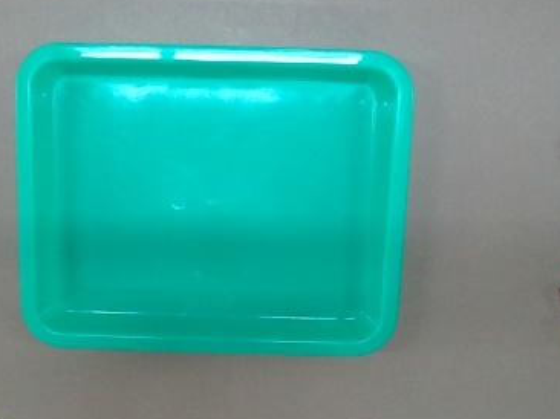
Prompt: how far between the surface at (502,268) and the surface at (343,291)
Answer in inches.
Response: approx. 6 inches

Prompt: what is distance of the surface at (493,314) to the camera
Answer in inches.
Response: approx. 23 inches

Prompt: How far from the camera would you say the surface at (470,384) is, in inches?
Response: approx. 23 inches

